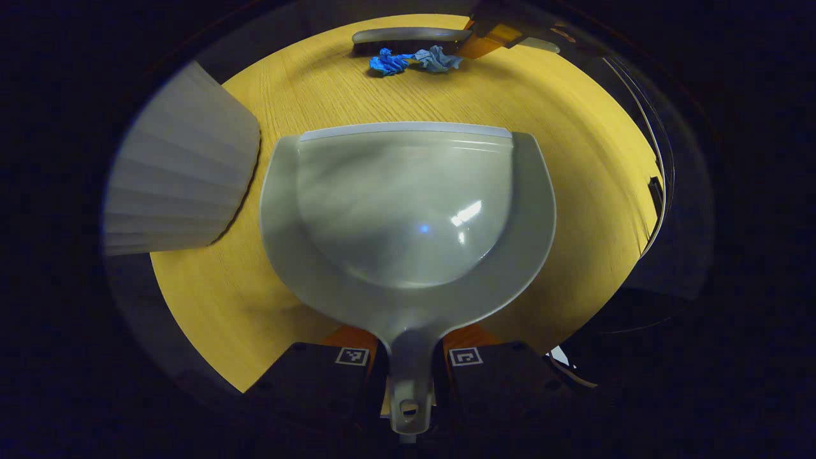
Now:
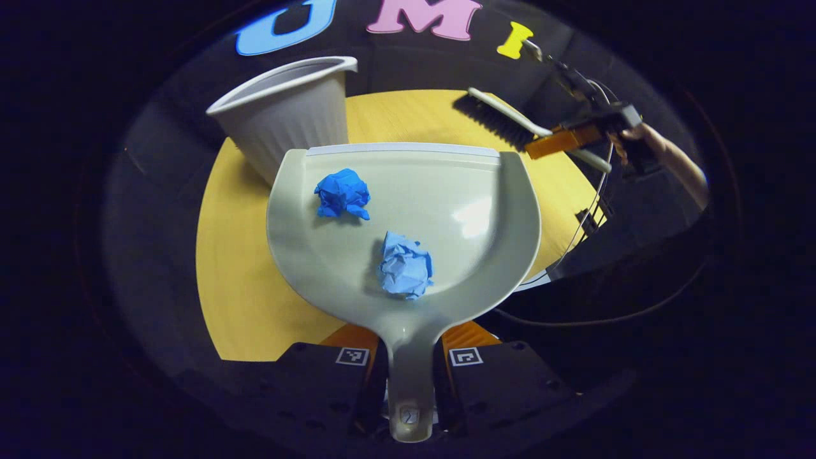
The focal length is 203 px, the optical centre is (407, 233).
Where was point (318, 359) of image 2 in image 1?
on the gripper
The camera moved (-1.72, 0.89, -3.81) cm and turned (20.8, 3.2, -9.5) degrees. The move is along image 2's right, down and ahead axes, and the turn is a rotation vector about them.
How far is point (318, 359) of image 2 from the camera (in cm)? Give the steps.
Match in image 1: it moves with the camera, so can't triangulate
Depth by eye ~ 6.6 cm
